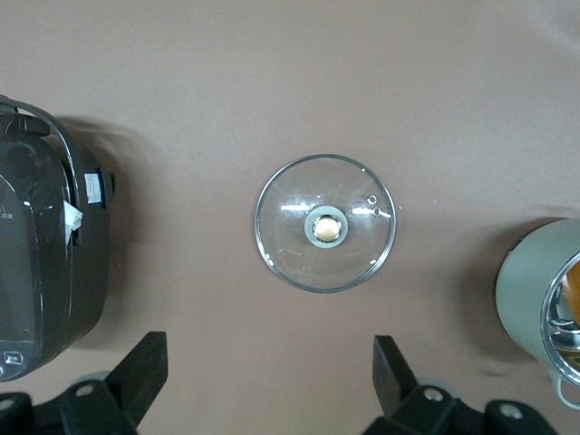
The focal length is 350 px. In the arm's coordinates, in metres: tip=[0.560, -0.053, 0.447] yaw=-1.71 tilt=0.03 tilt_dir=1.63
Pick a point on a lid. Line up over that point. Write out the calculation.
Lid: at (324, 213)
Going straight down, the gripper lands at: (295, 232)
Offset right in the picture ≈ 0.049 m
Offset up in the picture ≈ 0.036 m
Picture right, in the arm's axes = (cos(yaw), sin(yaw)) = (cos(-1.71), sin(-1.71)) = (-0.139, -0.990)
Picture up, in the arm's axes = (-sin(yaw), cos(yaw)) = (0.990, -0.139)
Move = offset right * picture right + offset up * picture up = 0.049 * (-0.139, -0.990) + 0.036 * (0.990, -0.139) = (0.029, -0.054) m
Target = tip + move = (0.560, -0.053) + (0.029, -0.054) = (0.589, -0.107) m
Length of the move = sqrt(0.029^2 + (-0.054)^2) = 0.061 m
Lined up before moving (within 0.02 m)? 0.061 >= 0.02, so no
